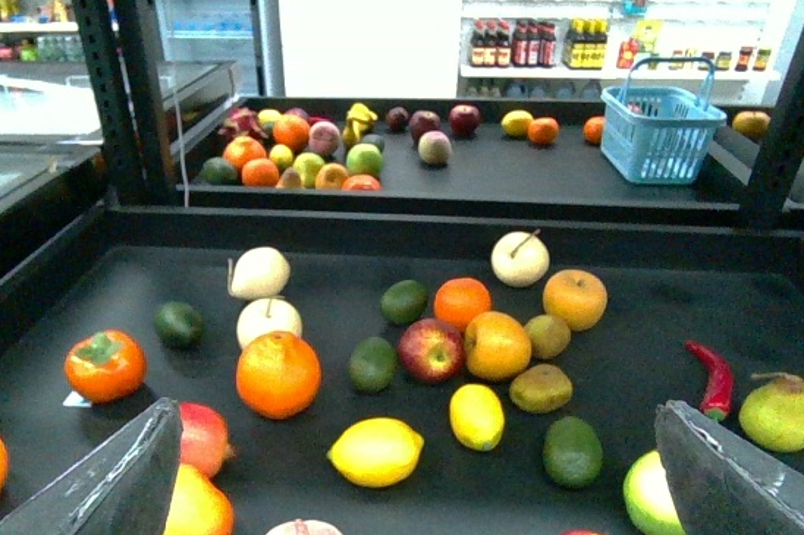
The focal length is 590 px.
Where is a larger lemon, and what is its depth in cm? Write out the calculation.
Location: (377, 452)
Endpoints: (352, 482), (403, 422)
Apparent span = √((403 − 352)² + (482 − 422)²) = 79 px
True span ≈ 8.2 cm
Distance = focal length × true span ÷ apparent span = 590 × 8.2 ÷ 79 = 61.2 cm
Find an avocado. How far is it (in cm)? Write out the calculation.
Location: (572, 449)
Endpoints: (572, 417), (572, 488)
Apparent span = 488 − 417 = 71 px
True span ≈ 7.7 cm
Distance = focal length × true span ÷ apparent span = 590 × 7.7 ÷ 71 = 64.0 cm
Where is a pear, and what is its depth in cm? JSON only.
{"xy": [781, 411], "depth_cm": 65.1}
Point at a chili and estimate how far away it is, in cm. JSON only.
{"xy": [719, 381], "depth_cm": 75.5}
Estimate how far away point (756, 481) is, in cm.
7.8
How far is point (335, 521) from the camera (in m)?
0.585
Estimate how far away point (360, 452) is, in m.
0.601
